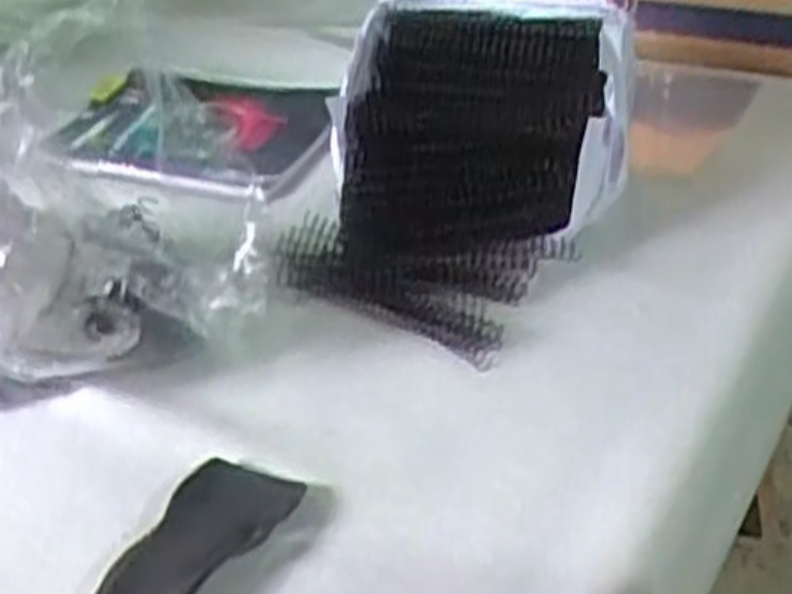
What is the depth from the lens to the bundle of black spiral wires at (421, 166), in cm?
73.5
